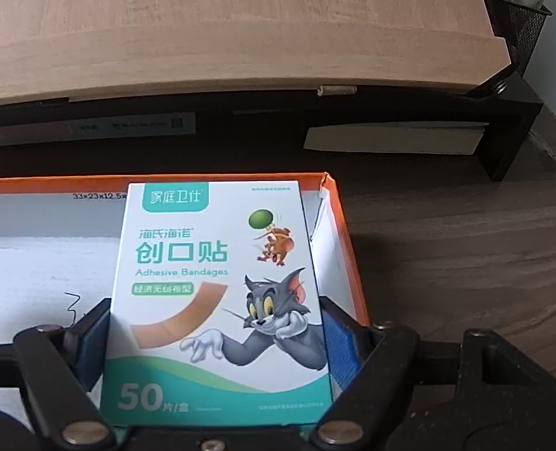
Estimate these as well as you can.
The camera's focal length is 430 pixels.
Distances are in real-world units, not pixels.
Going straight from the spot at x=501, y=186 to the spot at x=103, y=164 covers 292 mm.
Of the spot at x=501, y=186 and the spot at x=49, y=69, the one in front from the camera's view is the spot at x=49, y=69.
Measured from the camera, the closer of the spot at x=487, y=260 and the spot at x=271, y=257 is the spot at x=271, y=257.
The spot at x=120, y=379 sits 106 mm from the camera.
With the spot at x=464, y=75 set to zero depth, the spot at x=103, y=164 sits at 58 mm.
